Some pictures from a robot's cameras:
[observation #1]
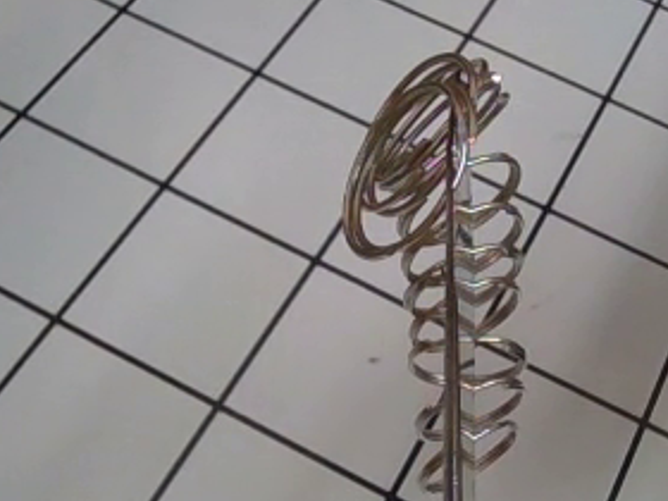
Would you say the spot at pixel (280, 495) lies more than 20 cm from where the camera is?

Yep.

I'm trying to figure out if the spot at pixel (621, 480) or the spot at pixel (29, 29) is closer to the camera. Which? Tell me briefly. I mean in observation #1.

Should be the spot at pixel (621, 480).

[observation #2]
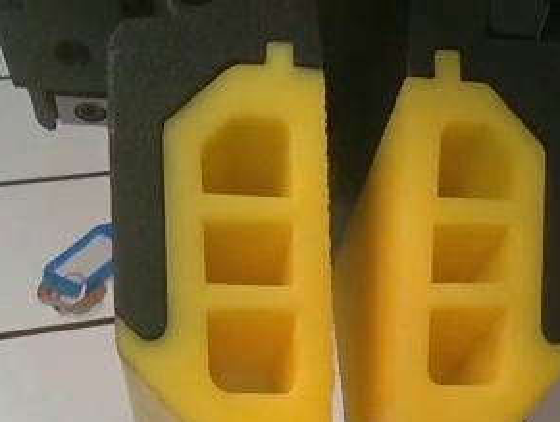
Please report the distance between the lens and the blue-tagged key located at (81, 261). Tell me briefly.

Close to 33.5 cm.

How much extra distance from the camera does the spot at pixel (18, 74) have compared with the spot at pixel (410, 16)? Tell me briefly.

Roughly 2.8 cm farther from the camera.

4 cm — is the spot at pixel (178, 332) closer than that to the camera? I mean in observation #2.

Nope.

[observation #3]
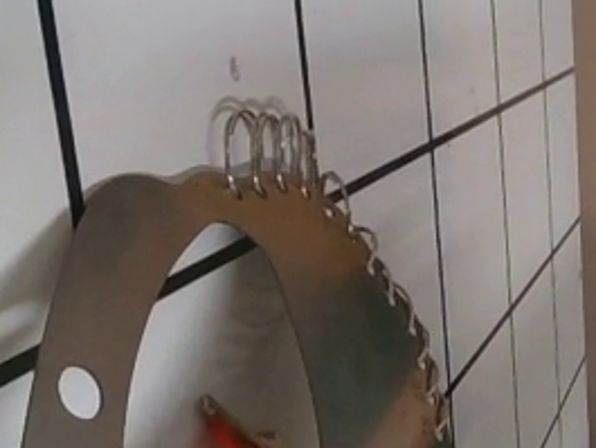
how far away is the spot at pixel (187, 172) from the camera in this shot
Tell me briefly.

19.7 cm or so.

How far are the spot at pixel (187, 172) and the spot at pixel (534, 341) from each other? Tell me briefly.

Somewhere around 34.6 cm.

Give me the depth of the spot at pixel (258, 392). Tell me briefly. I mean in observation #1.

I'd say 49.3 cm.

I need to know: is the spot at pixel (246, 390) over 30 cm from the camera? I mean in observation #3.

Nope.

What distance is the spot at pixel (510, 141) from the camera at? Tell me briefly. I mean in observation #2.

It's roughly 10.0 cm from the lens.

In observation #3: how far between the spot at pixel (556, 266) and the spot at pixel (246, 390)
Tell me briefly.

They're about 36.7 cm apart.

